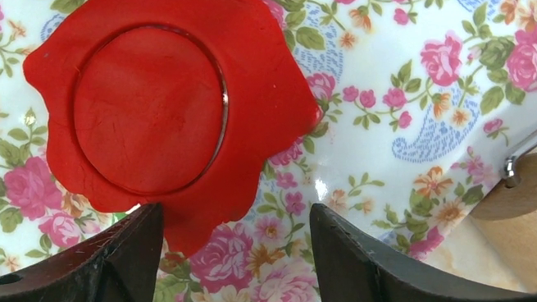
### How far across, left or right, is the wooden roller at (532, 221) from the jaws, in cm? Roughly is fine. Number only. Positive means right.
11

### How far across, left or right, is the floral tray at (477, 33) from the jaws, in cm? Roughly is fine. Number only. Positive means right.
10

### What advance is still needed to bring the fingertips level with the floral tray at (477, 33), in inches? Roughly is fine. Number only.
2

